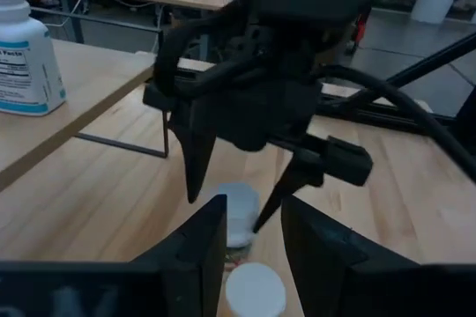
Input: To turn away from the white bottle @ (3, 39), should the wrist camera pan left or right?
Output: right
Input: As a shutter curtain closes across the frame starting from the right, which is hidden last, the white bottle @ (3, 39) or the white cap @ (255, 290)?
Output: the white bottle
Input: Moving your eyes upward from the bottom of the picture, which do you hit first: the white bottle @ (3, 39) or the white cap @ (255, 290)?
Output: the white cap
